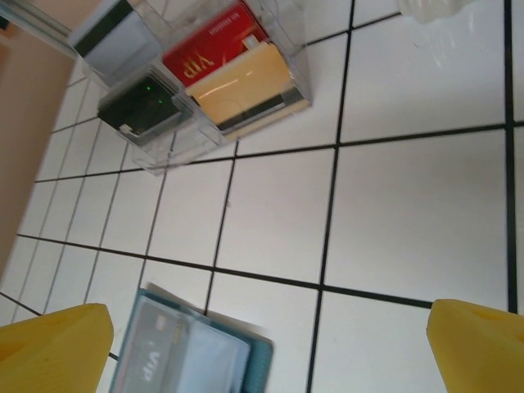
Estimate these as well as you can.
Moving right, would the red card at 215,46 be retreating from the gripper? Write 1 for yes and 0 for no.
0

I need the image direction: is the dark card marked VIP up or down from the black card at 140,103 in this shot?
down

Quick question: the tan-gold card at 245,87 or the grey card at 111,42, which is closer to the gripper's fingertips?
the tan-gold card

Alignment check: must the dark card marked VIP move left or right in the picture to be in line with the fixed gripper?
right

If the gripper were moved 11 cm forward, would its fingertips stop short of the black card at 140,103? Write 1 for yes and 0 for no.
1

